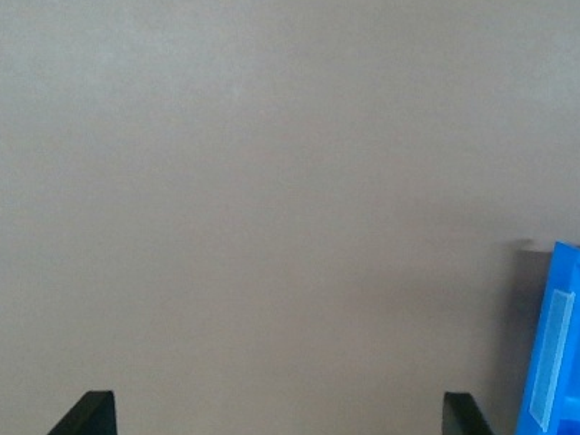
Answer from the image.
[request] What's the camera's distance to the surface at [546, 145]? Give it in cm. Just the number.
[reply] 54
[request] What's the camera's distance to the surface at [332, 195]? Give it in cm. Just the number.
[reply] 56
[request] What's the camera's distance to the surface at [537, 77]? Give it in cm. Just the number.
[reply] 53
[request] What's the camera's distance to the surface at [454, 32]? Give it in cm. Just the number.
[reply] 53
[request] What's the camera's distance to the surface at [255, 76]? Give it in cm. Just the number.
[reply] 55
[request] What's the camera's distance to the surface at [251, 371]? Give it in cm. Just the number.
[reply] 60
